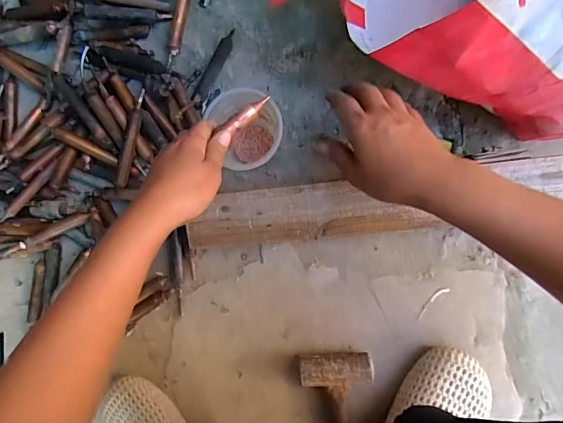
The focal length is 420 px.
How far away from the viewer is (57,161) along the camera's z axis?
0.567 metres

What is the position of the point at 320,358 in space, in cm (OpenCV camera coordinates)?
(4.7, 19.0, 54.9)

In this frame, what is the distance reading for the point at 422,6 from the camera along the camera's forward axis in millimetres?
521

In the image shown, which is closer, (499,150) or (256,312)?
(499,150)

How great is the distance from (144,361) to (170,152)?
14.61 inches

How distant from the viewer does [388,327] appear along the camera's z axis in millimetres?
576

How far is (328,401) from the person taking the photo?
0.556m

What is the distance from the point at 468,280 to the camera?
1.901ft

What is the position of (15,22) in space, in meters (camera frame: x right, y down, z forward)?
(-0.397, -0.282, 0.577)

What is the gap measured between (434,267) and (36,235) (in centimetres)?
54.4

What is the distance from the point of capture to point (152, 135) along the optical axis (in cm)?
56.2

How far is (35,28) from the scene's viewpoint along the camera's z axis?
0.555m

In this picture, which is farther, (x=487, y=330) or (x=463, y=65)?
(x=487, y=330)

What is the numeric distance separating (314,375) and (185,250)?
0.238 meters

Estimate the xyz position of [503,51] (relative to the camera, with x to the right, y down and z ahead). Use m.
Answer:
(0.193, -0.141, 0.398)

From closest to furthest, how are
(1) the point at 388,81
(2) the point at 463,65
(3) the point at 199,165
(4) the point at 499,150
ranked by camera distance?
(3) the point at 199,165 < (2) the point at 463,65 < (4) the point at 499,150 < (1) the point at 388,81

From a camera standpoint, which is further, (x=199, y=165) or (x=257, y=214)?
(x=257, y=214)

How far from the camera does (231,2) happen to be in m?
0.580

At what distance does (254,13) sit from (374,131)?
0.314 m

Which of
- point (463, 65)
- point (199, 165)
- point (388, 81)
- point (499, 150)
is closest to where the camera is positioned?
point (199, 165)

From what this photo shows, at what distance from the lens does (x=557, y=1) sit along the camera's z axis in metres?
0.371

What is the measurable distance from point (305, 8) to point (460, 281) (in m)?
0.417

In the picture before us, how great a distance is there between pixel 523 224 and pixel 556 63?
188mm
